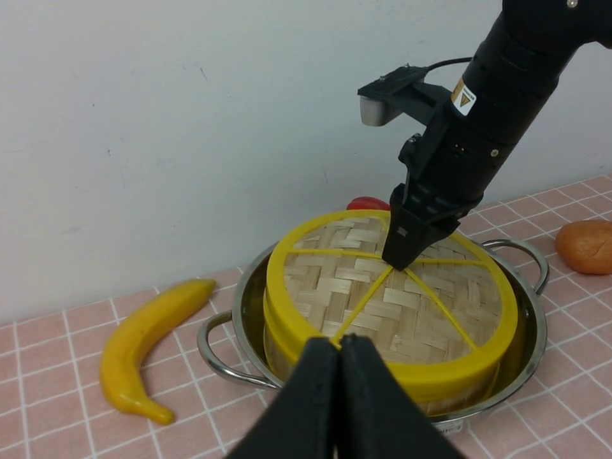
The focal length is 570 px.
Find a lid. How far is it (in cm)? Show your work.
Location: (433, 311)
Edges: (267, 267), (513, 334)
Size in the image = √((513 − 267)² + (334 − 267)²) = 255 px
Physical size ≈ 21.1 cm
Distance = focal length × physical size ÷ size in the image = 570 × 21.1 ÷ 255 = 47.2 cm
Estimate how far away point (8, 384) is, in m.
0.516
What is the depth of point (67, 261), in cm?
58.3
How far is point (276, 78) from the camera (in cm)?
57.0
